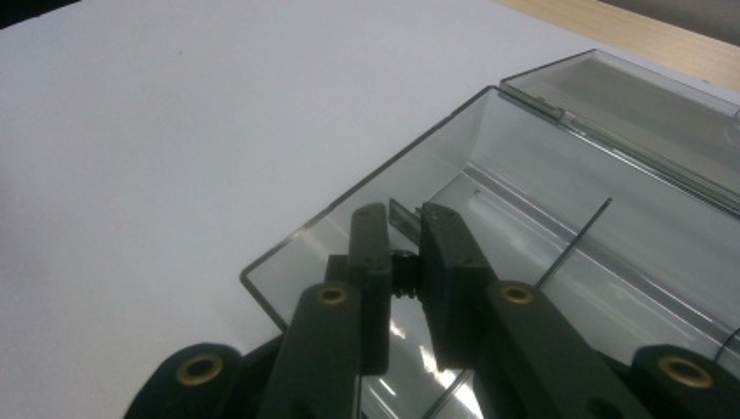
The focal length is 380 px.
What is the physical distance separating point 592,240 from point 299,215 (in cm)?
12.8

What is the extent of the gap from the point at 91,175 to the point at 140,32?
5.61 inches

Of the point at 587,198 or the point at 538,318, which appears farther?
the point at 587,198

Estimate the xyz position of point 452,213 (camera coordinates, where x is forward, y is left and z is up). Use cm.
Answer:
(9.8, -2.2, -0.1)

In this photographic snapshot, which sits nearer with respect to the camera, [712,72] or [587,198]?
[587,198]

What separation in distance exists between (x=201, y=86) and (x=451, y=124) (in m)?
0.171

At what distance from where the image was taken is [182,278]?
0.161 meters

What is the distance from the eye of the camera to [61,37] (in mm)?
282

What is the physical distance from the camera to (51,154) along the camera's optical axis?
0.210m

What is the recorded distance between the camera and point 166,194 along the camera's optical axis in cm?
18.9

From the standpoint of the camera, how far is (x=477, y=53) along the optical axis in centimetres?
24.4

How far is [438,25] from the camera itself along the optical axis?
10.36 inches

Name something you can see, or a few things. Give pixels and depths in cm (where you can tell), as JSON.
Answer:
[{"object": "thin wire rod", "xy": [575, 240]}, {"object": "box wall", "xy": [367, 194], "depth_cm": 13.3}]

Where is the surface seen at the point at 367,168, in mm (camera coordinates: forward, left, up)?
(192, 1, 21)

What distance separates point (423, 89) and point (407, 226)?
0.107 m

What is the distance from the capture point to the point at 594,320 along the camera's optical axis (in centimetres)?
14.3

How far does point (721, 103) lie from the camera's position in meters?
0.206

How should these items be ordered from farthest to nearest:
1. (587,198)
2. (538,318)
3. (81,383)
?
(587,198), (81,383), (538,318)
